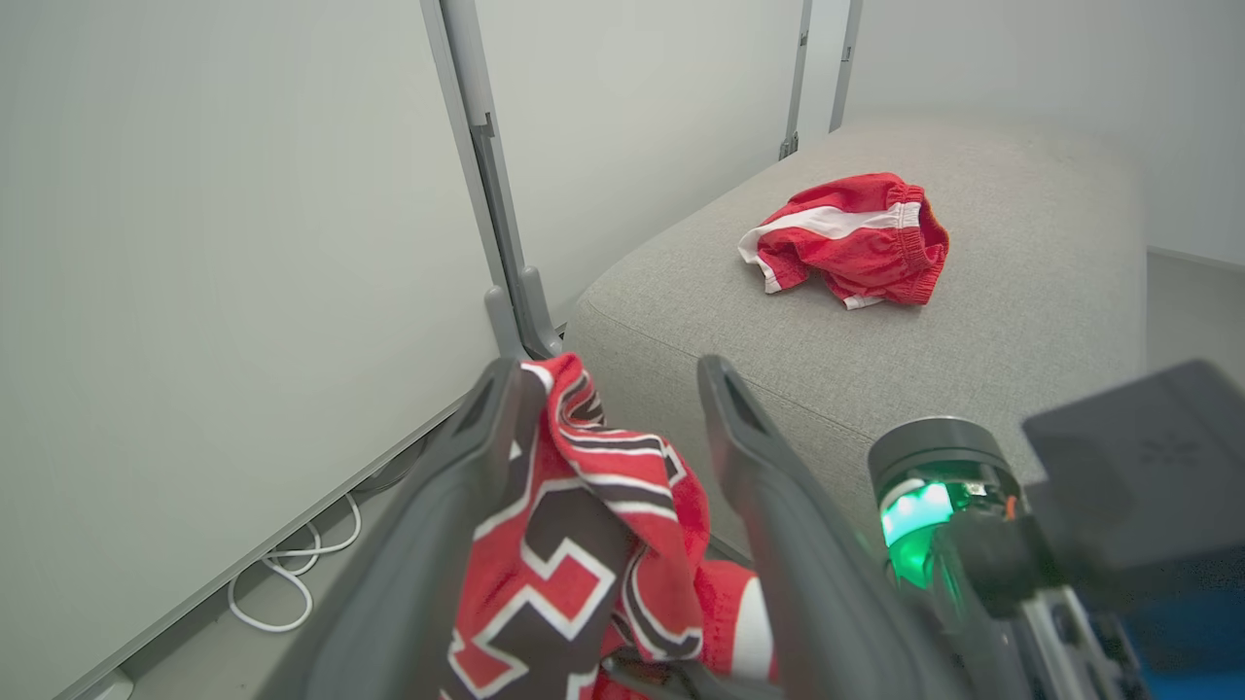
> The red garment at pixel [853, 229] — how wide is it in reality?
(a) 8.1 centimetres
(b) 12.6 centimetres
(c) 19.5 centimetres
(b) 12.6 centimetres
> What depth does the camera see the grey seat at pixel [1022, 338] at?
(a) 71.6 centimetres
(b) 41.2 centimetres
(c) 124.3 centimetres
(b) 41.2 centimetres
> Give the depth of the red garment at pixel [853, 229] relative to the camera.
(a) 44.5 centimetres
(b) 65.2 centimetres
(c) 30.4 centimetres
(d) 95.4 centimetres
(a) 44.5 centimetres
